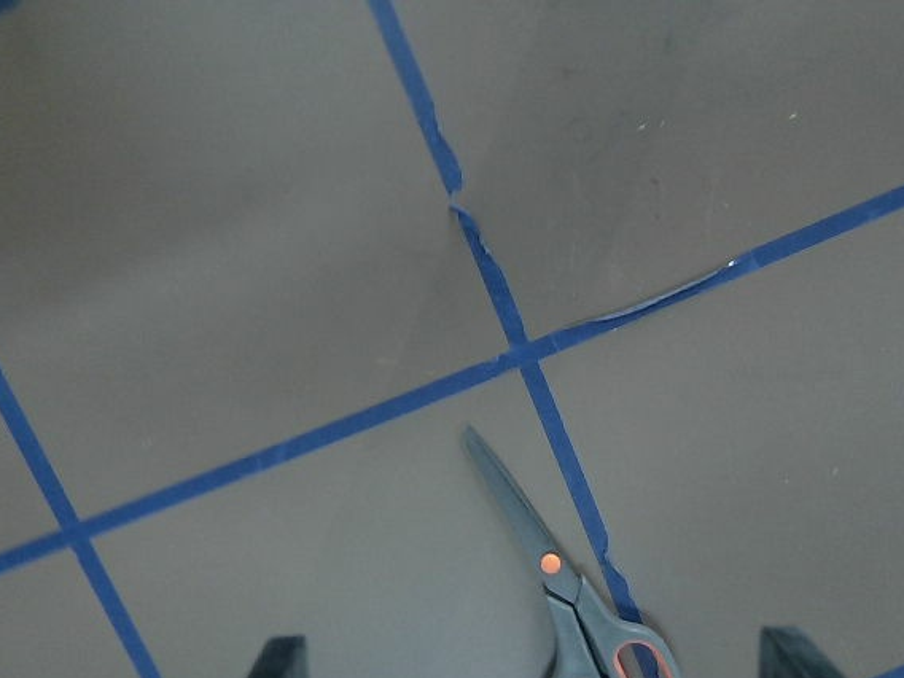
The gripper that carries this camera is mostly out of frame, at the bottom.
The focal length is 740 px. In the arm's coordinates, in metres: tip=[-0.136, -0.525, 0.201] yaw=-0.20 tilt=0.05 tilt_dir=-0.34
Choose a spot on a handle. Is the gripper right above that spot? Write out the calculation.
Handle: pixel (615, 637)
Going straight down, the gripper lands at: (482, 457)
Offset right in the picture ≈ 0.065 m
Offset up in the picture ≈ -0.093 m
Picture right, in the arm's axes = (cos(yaw), sin(yaw)) = (cos(-0.20), sin(-0.20)) = (0.980, -0.199)
Picture up, in the arm's axes = (-sin(yaw), cos(yaw)) = (0.199, 0.980)
Move = offset right * picture right + offset up * picture up = 0.065 * (0.980, -0.199) + (-0.093) * (0.199, 0.980) = (0.045, -0.104) m
New position = tip + move = (-0.136, -0.525) + (0.045, -0.104) = (-0.091, -0.629) m
Distance to move = sqrt(0.045^2 + (-0.104)^2) = 0.113 m
Lined up (within 0.02 m)? 0.113 >= 0.02, so no
